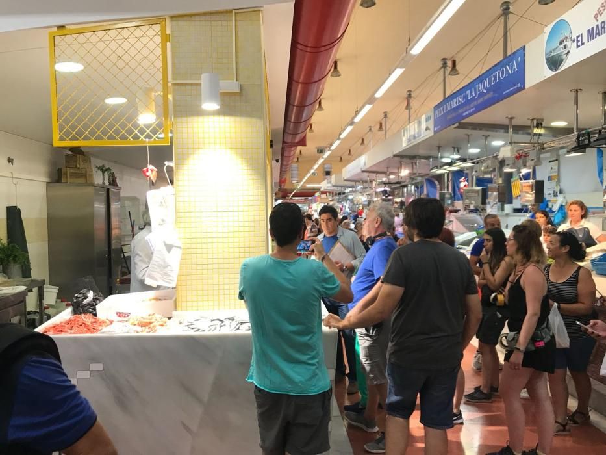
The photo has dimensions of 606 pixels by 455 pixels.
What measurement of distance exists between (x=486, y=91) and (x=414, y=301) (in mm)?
3953

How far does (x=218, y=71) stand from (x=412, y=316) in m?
2.23

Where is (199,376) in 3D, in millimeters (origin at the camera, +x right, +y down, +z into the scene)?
(-626, 894, 2781)

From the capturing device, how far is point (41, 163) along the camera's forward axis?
23.1 ft

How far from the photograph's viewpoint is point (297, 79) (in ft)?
16.8

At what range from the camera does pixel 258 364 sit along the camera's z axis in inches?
83.4

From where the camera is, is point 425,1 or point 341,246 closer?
point 341,246

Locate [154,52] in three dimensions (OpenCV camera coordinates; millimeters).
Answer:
(-1330, -1573, 4148)

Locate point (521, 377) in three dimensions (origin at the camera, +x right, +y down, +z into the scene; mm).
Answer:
(1384, 951, 2920)

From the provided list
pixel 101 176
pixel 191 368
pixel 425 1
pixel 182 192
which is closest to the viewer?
pixel 191 368

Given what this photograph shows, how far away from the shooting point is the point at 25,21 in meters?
3.15

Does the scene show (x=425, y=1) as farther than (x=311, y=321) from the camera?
Yes

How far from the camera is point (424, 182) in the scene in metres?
10.4

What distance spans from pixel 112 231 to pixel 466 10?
703cm

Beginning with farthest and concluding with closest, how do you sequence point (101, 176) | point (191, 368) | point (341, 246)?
1. point (101, 176)
2. point (341, 246)
3. point (191, 368)

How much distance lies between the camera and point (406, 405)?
8.09 ft

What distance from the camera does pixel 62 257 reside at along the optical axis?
7352 mm

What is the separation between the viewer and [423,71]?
34.3 feet

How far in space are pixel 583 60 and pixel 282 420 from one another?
145 inches

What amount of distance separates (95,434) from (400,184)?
11285 millimetres

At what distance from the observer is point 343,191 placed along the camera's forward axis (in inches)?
789

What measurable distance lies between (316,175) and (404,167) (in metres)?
21.1

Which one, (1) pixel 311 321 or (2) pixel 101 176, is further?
(2) pixel 101 176
